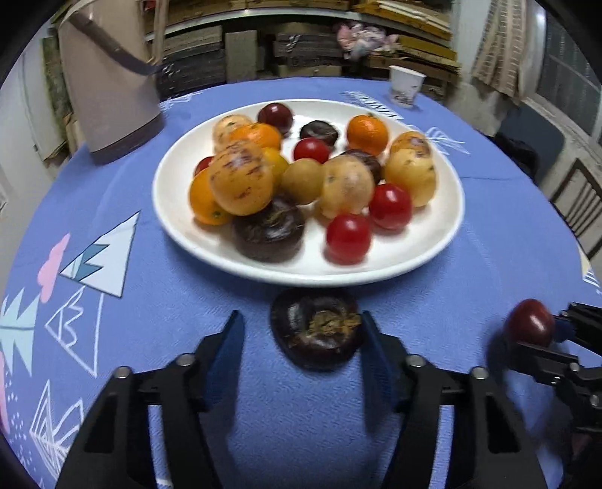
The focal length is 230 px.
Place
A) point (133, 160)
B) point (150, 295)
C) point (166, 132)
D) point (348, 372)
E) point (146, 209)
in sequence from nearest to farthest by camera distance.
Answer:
point (348, 372) → point (150, 295) → point (146, 209) → point (133, 160) → point (166, 132)

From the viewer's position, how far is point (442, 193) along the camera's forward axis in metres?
0.163

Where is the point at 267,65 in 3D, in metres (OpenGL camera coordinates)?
(-0.234, 1.289, -1.154)

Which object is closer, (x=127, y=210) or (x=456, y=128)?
(x=127, y=210)

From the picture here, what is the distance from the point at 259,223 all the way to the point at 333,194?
0.047m

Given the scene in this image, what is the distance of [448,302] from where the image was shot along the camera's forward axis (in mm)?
132

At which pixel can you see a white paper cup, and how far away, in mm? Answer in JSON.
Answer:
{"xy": [406, 85], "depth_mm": 326}

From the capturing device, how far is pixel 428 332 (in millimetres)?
121

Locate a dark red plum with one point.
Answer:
(531, 321)

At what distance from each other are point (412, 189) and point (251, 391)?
159 millimetres

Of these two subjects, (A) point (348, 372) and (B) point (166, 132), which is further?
(B) point (166, 132)

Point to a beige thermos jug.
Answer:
(109, 87)

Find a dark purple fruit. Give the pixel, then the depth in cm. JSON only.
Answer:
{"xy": [318, 332], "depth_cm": 10.2}

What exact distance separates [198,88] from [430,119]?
1200 mm

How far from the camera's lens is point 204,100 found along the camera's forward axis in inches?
14.24

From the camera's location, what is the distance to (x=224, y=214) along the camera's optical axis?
13.1 cm

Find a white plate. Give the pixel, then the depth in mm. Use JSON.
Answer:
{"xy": [444, 240], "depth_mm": 116}

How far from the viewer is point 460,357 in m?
0.110

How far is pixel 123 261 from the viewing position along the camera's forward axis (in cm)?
14.6

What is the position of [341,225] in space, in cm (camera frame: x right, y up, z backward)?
(2.2, 1.7, -12.4)

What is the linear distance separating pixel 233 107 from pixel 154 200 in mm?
298

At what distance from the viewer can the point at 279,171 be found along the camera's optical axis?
0.472 feet
